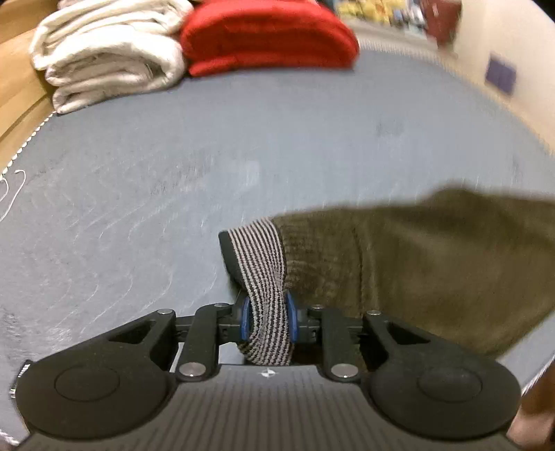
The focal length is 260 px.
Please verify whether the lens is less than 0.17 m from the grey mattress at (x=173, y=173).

No.

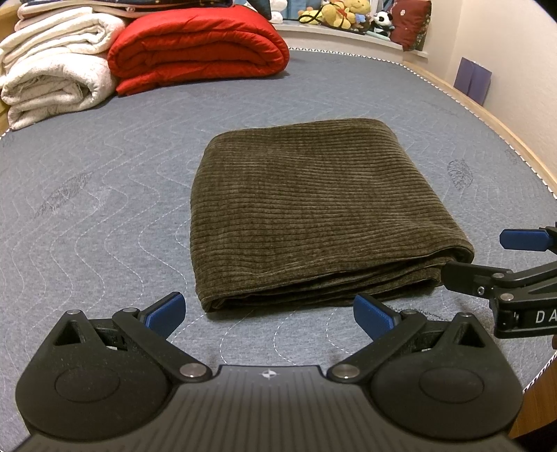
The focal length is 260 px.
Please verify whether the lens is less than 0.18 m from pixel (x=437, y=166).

No.

